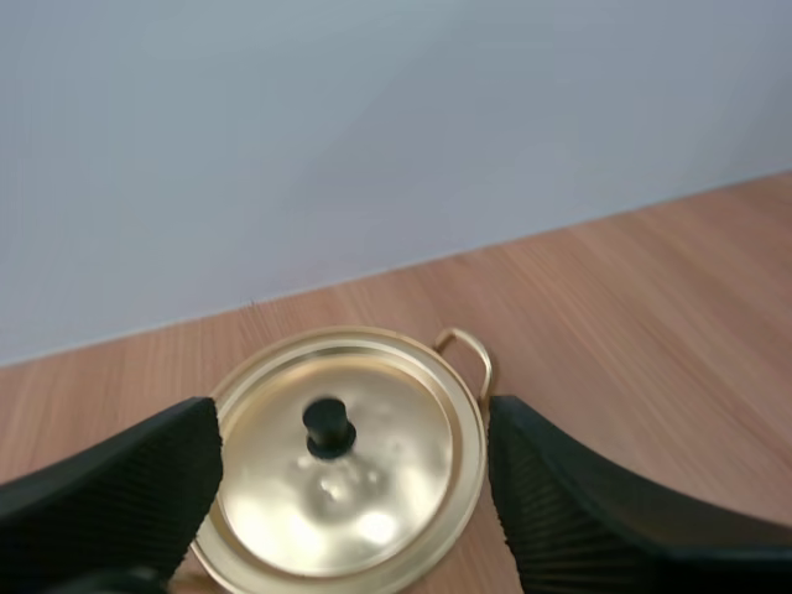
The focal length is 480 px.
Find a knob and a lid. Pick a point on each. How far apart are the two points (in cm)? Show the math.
Knob: at (328, 425), depth: about 24.8 cm
Lid: at (373, 496), depth: about 24.5 cm
Offset across the image: about 4.3 cm
Depth offset = 24.8 - 24.5 = 0.3 cm
Total distance = sqrt(offset across the image^2 + depth offset^2) = sqrt(4.3^2 + 0.3^2) = 4.3 cm
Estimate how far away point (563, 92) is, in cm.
42.3
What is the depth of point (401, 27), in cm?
34.7
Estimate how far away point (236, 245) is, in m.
0.420
